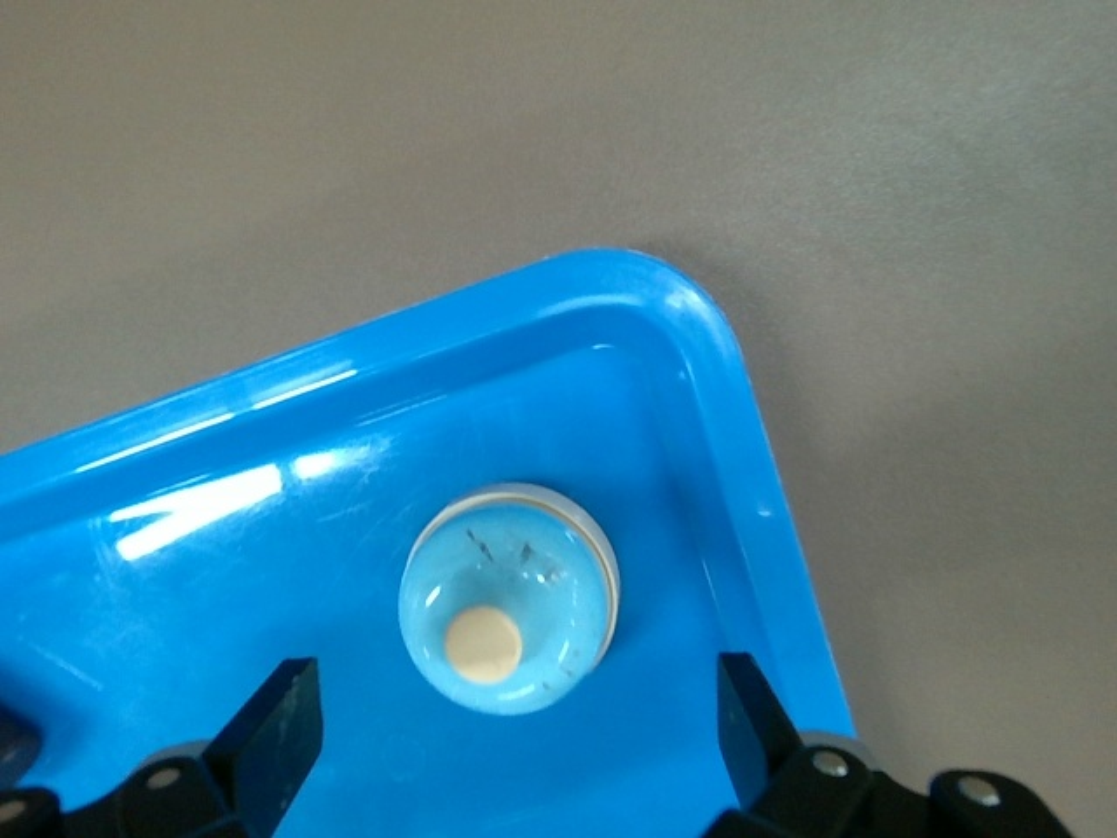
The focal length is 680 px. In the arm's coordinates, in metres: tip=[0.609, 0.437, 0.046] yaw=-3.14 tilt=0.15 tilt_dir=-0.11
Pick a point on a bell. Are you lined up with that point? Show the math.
Bell: pixel (508, 597)
Where the gripper would land: (524, 654)
Offset right in the image ≈ -0.004 m
Offset up in the image ≈ 0.014 m
Image right, in the arm's axes = (cos(yaw), sin(yaw)) = (cos(-3.14), sin(-3.14)) = (-1.000, -0.002)
Image up, in the arm's axes = (-sin(yaw), cos(yaw)) = (0.002, -1.000)
Move = offset right × image right + offset up × image up = -0.004 × (-1.000, -0.002) + 0.014 × (0.002, -1.000) = (0.004, -0.014) m
Goal = tip + move = (0.609, 0.437) + (0.004, -0.014) = (0.613, 0.423) m
Distance to move = √(0.004² + (-0.014)²) = 0.015 m
Lined up (within 0.02 m)? 0.015 < 0.02, so yes
